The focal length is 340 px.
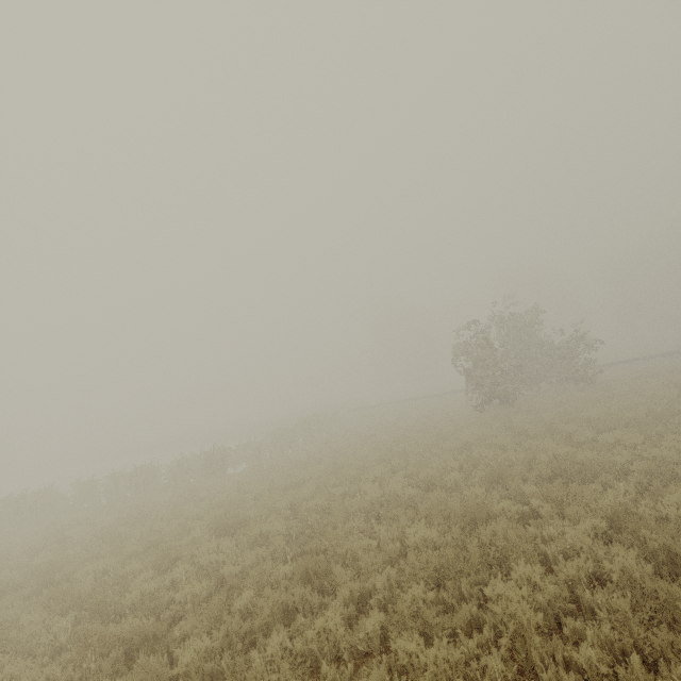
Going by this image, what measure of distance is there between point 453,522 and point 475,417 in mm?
14564

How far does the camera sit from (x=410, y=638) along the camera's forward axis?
163 inches

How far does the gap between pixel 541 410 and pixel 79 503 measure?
84.7 feet

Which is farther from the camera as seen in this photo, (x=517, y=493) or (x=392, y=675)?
(x=517, y=493)

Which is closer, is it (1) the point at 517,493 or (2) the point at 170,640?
(2) the point at 170,640

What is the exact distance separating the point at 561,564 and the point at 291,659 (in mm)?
4440

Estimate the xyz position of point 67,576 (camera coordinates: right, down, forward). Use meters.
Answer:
(-7.13, 6.16, 8.90)

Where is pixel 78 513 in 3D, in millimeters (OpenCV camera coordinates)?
(-12794, 8434, 16609)

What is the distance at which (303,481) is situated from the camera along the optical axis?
13.7 meters

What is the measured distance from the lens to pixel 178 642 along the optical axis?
5.73 m

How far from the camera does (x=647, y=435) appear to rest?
10.6 metres

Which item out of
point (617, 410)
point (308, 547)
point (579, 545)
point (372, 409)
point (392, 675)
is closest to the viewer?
point (392, 675)

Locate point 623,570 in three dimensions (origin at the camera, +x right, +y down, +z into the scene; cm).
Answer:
(399, 326, 481)

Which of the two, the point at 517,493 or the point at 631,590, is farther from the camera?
the point at 517,493

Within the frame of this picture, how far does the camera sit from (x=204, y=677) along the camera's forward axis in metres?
4.82

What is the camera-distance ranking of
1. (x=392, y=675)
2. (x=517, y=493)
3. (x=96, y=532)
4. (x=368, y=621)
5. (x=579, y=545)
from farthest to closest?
(x=96, y=532), (x=517, y=493), (x=579, y=545), (x=368, y=621), (x=392, y=675)

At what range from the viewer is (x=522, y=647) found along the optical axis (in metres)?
4.18

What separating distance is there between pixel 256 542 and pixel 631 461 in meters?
10.2

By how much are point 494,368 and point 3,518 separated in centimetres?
2880

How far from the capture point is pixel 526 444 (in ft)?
39.5

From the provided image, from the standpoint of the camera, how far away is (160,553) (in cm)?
848
